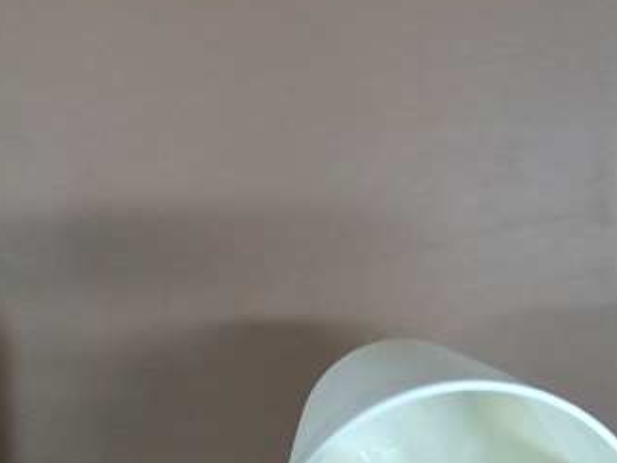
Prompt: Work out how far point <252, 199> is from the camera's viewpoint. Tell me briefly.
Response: Roughly 28.3 cm.

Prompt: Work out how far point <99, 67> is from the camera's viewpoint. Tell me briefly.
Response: Roughly 28.7 cm.

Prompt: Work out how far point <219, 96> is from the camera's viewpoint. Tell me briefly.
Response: Roughly 28.4 cm.

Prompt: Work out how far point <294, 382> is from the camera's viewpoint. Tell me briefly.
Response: Roughly 28.3 cm.

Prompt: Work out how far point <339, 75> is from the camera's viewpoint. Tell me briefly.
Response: Roughly 28.1 cm.

